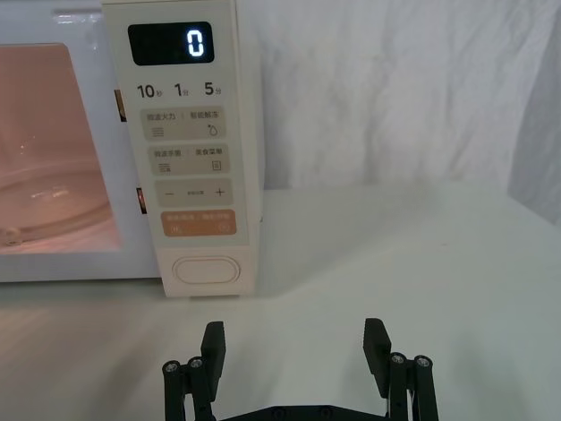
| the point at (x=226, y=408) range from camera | 23.1 centimetres |
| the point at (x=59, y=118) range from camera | 50.9 centimetres |
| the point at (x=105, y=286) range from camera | 34.7 centimetres |
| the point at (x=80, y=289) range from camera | 34.2 centimetres |
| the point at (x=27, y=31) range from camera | 21.7 centimetres |
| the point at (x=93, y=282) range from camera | 35.1 centimetres |
